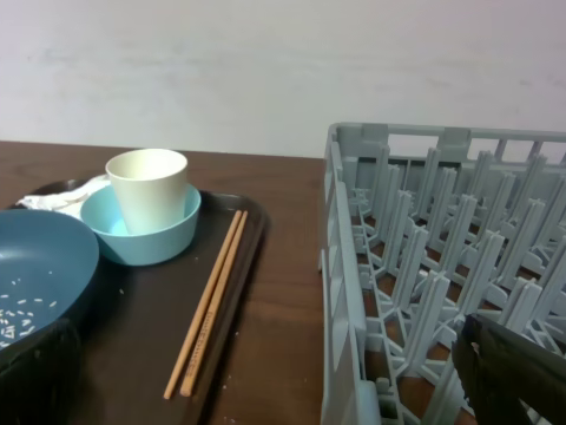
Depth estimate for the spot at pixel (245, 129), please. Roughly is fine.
0.60 metres.
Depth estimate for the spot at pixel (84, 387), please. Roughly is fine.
0.26 metres.
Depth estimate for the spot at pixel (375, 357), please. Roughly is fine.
0.28 metres.
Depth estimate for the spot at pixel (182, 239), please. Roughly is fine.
0.37 metres.
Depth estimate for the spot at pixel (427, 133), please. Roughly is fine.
0.46 metres.
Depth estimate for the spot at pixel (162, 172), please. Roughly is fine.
0.38 metres.
